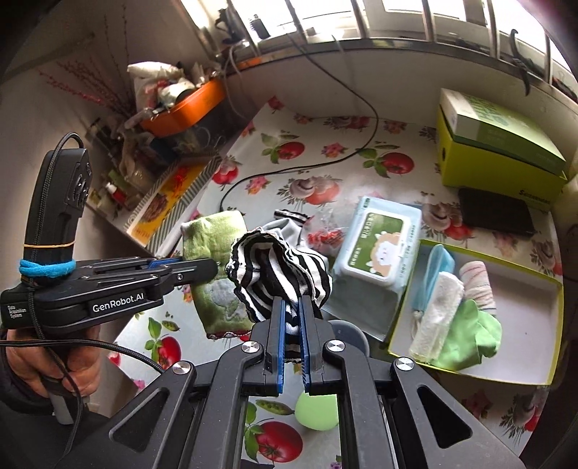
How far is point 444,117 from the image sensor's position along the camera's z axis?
27.0 cm

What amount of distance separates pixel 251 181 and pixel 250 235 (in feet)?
1.194

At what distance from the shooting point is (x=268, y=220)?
402 mm

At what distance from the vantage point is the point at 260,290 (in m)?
0.132

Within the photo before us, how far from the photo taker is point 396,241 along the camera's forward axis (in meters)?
0.233

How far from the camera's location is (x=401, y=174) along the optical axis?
35.9 cm

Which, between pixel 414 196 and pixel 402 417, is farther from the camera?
pixel 414 196

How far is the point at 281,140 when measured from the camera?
520 mm

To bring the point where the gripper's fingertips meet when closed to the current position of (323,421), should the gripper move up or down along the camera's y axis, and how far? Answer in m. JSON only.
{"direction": "down", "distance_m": 0.137}

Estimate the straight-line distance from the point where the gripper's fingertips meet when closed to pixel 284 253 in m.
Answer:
0.032

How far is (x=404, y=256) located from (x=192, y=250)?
214 mm

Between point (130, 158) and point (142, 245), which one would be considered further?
point (130, 158)

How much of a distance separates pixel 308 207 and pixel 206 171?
331 millimetres

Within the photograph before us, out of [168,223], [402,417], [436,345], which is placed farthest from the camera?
[168,223]

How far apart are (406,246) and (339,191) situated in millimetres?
189

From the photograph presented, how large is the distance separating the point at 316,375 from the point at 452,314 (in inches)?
8.60

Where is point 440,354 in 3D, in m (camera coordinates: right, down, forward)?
(0.176, 0.126, 0.189)

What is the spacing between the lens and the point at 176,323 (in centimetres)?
35.8

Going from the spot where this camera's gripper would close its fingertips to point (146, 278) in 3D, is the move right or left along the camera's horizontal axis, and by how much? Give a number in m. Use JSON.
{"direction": "left", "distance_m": 0.085}

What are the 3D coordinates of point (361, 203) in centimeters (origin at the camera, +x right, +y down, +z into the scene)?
(9.8, -5.7, 28.6)

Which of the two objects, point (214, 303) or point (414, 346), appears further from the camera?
point (414, 346)

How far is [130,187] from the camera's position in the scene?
64.0 centimetres

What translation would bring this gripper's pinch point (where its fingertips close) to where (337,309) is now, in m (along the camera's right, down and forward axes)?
(0.058, 0.041, 0.124)

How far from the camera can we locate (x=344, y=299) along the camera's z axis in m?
0.251

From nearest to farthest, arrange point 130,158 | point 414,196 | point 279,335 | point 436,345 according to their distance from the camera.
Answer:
point 279,335
point 436,345
point 414,196
point 130,158

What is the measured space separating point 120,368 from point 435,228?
0.636 metres

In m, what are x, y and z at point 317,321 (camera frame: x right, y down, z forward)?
(0.013, 0.035, 0.098)
